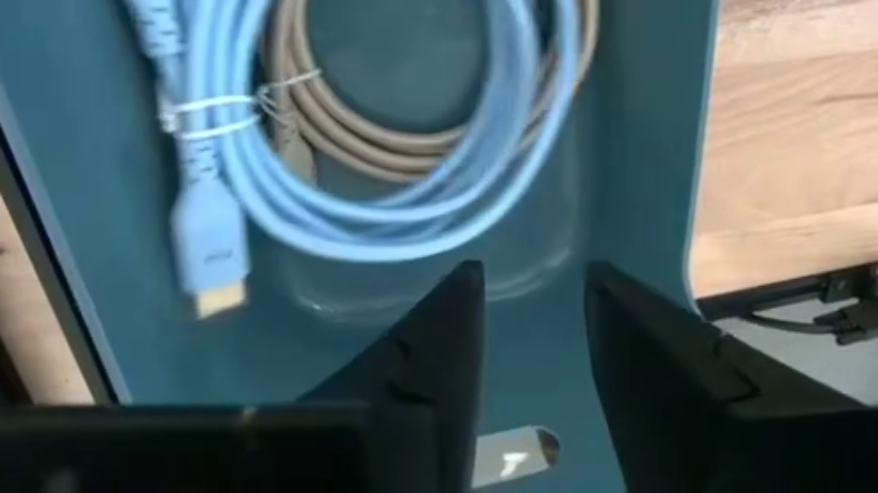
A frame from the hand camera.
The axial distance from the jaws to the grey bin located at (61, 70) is 0.056 metres.
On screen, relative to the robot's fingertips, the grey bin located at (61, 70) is higher.
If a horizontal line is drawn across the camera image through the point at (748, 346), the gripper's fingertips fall above it.
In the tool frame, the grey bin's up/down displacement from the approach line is 0.031 metres up.
